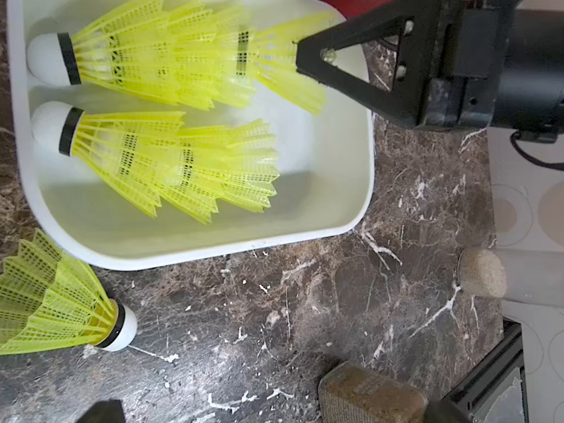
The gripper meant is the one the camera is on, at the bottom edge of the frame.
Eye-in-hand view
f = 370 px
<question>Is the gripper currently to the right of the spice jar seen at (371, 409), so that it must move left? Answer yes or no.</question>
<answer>no</answer>
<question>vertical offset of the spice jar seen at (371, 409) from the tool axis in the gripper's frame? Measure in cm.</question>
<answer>down by 18.9 centimetres</answer>
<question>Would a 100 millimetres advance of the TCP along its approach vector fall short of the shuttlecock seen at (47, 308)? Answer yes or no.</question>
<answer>no</answer>
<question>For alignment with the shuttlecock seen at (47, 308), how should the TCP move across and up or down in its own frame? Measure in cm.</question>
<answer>left by 10.4 centimetres / down by 2.9 centimetres</answer>
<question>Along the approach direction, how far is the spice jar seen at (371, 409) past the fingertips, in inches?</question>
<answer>5.5 inches</answer>
